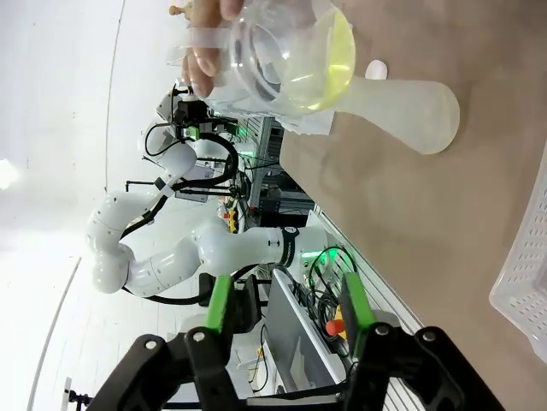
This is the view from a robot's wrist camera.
Range to the spot at pixel (69, 251)? Roughly is fine.
=> About 339 centimetres
What's the distance from my viewpoint to the spot at pixel (371, 229)? Roughly is fine.
=> About 53 centimetres
I'm trying to figure out if the spot at pixel (296, 128) or the spot at pixel (115, 33) is closer to the camera. Which?
=> The spot at pixel (296, 128)
Between the spot at pixel (69, 251) and the spot at pixel (296, 128), what's the distance? Roughly is fine.
=> About 388 centimetres
